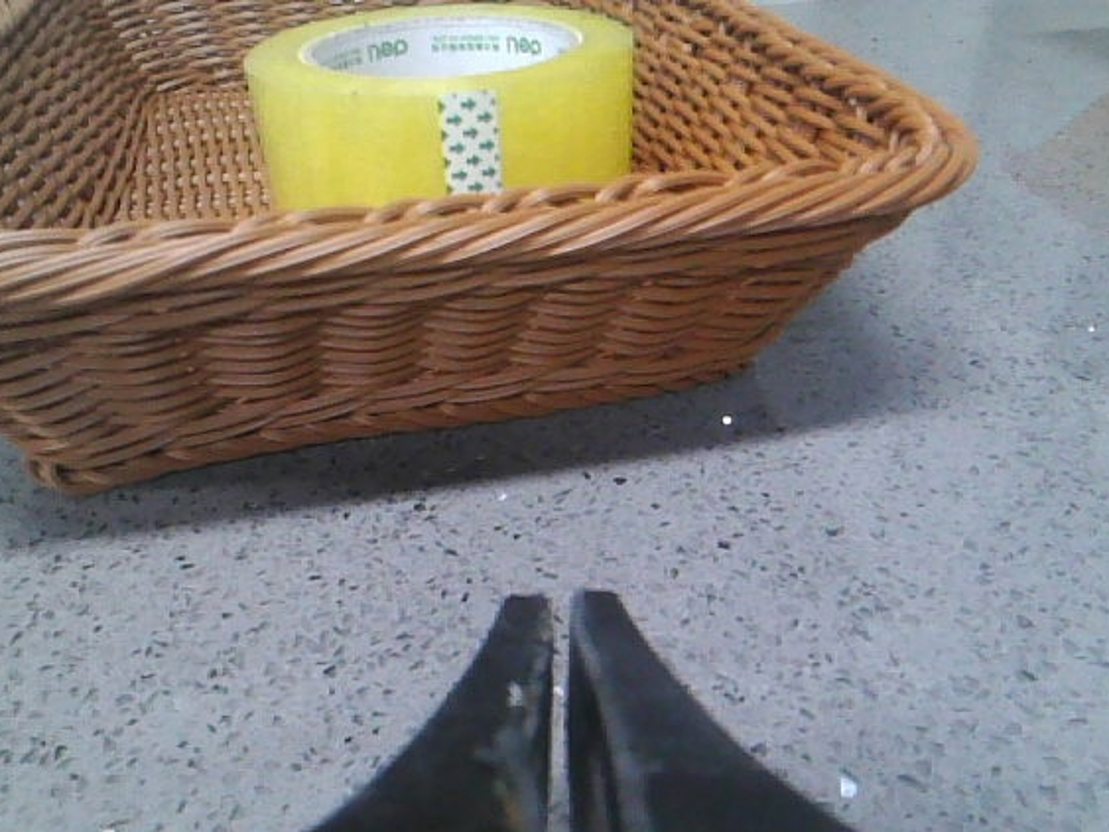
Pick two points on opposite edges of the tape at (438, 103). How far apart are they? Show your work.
Real span ≈ 10.4 cm
Opposite edges: (256, 121), (630, 81)
Apparent span = √((630 - 256)² + (121 - 81)²) = 376 px
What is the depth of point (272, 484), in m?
0.22
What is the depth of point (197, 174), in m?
0.34
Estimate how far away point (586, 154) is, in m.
0.27
